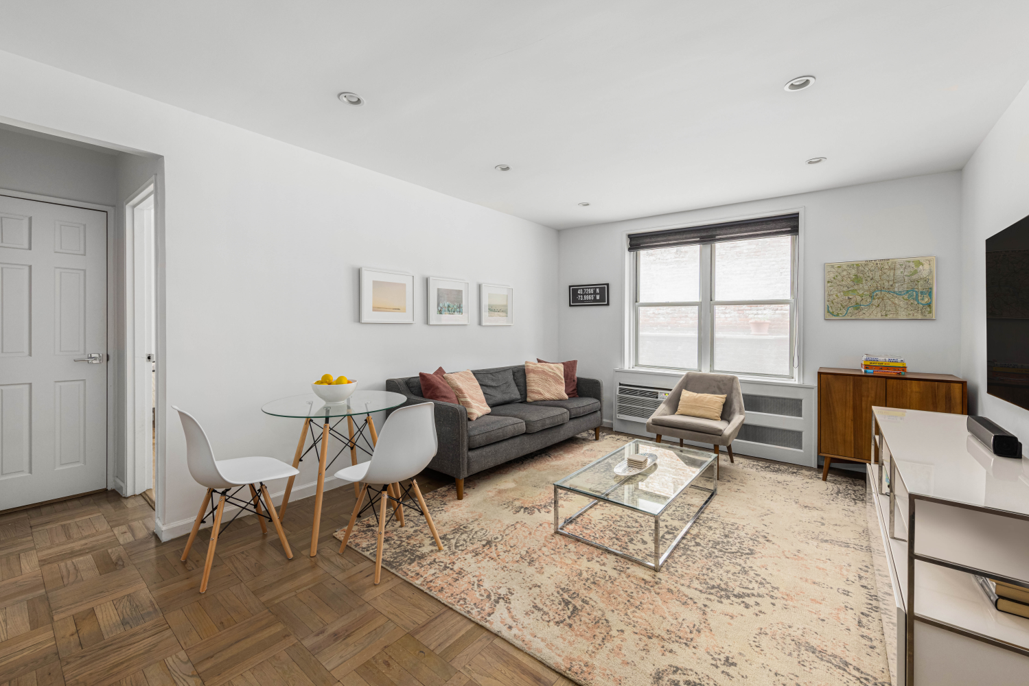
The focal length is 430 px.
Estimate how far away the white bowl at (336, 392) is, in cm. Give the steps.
Endpoints: (311, 387), (356, 384)
Real size ≈ 27.9 cm
Apparent size = √((356 − 311)² + (387 − 384)²) = 45 px
Depth = focal length × real size / apparent size = 430 × 27.9 / 45 = 266.6 cm
